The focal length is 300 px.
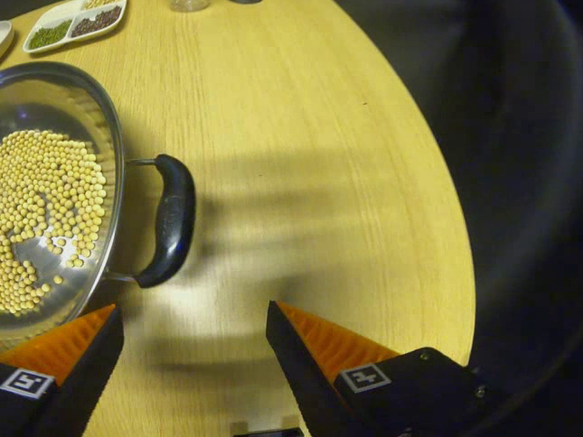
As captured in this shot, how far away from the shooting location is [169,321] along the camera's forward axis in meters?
0.178

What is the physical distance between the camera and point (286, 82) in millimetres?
264

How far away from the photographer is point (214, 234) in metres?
0.205

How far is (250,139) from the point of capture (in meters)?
0.237

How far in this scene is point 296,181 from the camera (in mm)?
234

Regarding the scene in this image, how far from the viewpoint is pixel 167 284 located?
7.30 inches

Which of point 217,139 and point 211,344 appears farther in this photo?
point 217,139

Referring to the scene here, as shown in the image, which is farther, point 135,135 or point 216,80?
point 216,80

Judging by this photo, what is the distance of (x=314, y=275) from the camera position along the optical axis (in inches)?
8.34

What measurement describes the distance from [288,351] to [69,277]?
165 mm

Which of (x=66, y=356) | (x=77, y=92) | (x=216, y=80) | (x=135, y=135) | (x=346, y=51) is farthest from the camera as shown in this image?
(x=346, y=51)

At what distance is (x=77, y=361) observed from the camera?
7.4 centimetres

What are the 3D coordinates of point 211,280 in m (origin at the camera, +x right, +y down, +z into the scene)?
(-0.053, 0.050, 0.194)

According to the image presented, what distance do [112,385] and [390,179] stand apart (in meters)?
0.298

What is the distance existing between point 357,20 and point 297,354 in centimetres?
63.3

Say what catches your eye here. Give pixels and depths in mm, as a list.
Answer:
- wooden table (315, 156): 244 mm
- steel pot (8, 221): 153 mm
- divided dish (74, 22): 226 mm

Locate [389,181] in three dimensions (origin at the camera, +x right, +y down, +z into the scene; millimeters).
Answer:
(91, -34, 253)

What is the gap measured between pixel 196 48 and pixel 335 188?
22.9 centimetres
